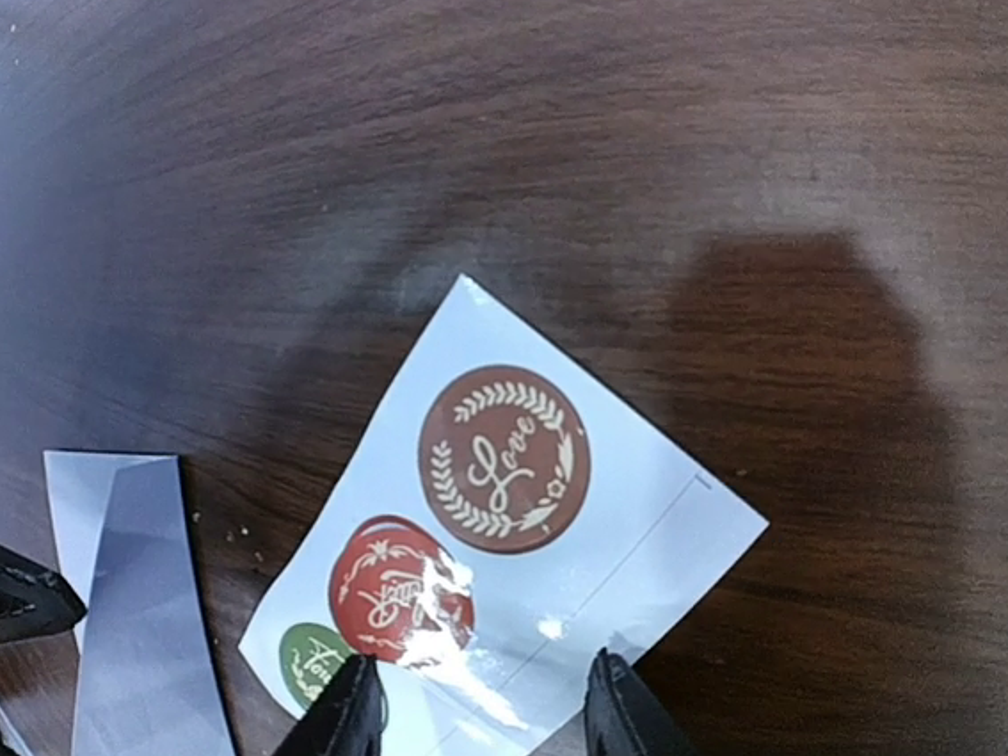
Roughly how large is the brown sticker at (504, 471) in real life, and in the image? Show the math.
Real size ≈ 3.2 cm
Edges: (504, 367), (504, 552)
Apparent size = 552 - 367 = 185 px
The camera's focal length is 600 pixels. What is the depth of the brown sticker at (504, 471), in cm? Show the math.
Distance from the camera = focal length × real size / apparent size = 600 × 3.2 / 185 = 10.4 cm
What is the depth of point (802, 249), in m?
0.078
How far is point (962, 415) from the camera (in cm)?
6.6
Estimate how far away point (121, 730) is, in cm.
13.2
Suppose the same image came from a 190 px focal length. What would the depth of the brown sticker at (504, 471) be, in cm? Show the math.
Distance from the camera = focal length × real size / apparent size = 190 × 3.2 / 185 = 3.3 cm
